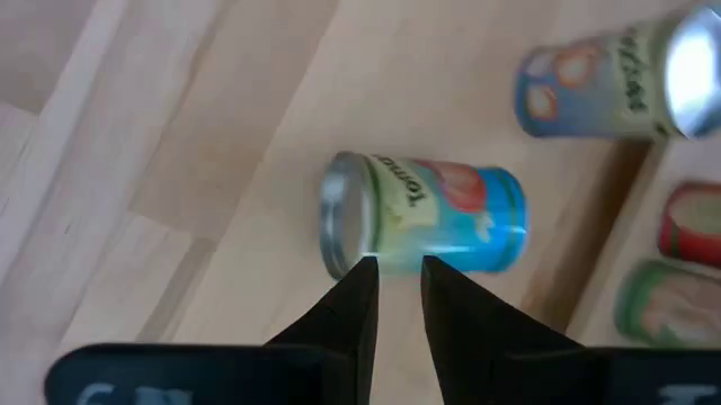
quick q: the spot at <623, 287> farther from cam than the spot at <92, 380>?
Yes
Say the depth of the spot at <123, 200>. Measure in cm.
Roughly 17.6 centimetres
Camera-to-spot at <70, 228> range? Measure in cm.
Roughly 17.0 centimetres
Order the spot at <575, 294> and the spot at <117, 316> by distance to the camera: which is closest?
The spot at <117, 316>
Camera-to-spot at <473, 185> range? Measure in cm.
Roughly 18.8 centimetres
